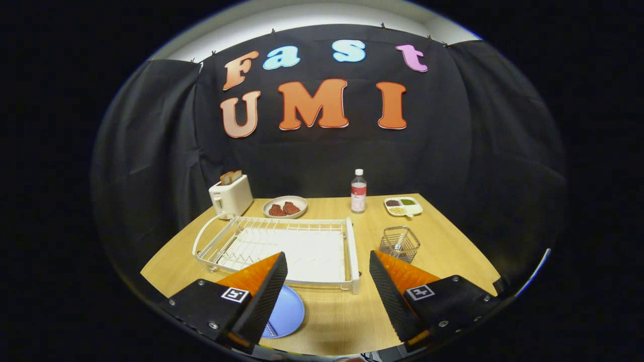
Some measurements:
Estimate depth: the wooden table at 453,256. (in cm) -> That's 31 centimetres.
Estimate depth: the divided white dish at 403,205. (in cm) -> That's 63 centimetres.
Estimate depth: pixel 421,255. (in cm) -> That's 36 centimetres.
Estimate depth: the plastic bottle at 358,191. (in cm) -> That's 60 centimetres.
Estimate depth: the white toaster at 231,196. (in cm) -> That's 56 centimetres.
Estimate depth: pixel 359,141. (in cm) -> That's 76 centimetres.
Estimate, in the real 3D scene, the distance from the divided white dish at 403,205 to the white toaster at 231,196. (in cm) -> approx 70 centimetres
